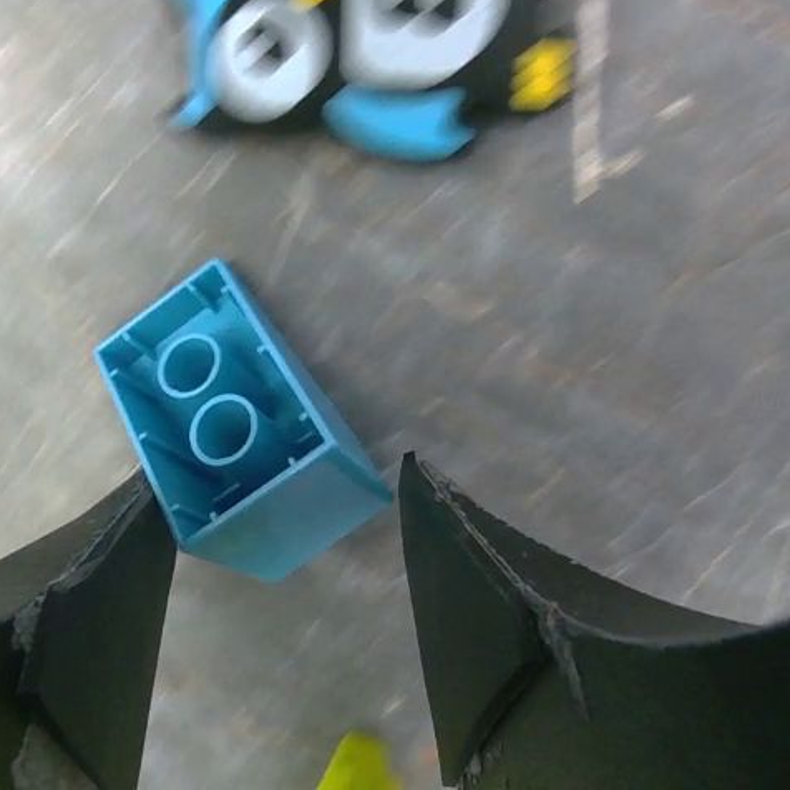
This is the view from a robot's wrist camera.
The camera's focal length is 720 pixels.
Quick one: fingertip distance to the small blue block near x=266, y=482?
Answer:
Estimated at 21 millimetres.
